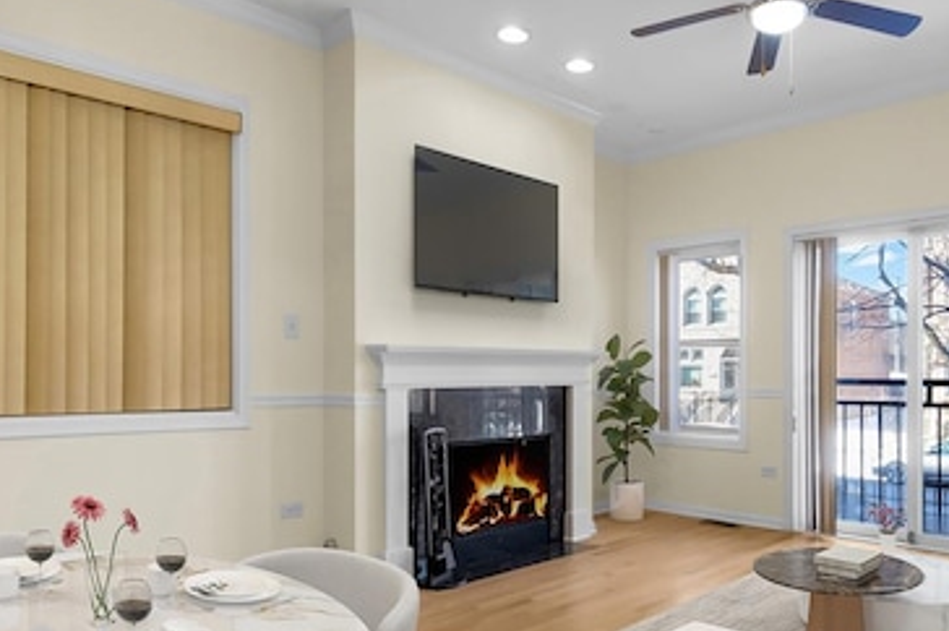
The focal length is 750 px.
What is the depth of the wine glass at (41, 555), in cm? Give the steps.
Edges: (40, 529), (40, 581)
Real size ~ 12.8 cm
Apparent size = 581 - 529 = 52 px
Depth = focal length * real size / apparent size = 750 * 12.8 / 52 = 184.6 cm
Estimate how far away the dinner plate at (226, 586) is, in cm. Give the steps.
Edges: (181, 586), (283, 586)
Real size ~ 23.9 cm
Apparent size = 283 - 181 = 102 px
Depth = focal length * real size / apparent size = 750 * 23.9 / 102 = 175.7 cm
